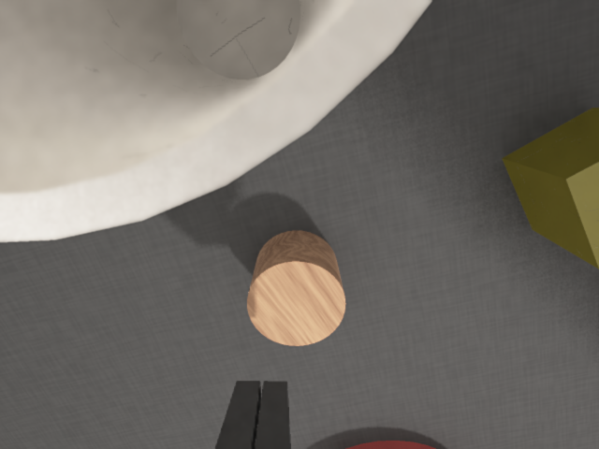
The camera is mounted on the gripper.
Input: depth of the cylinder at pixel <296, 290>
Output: 12.1 cm
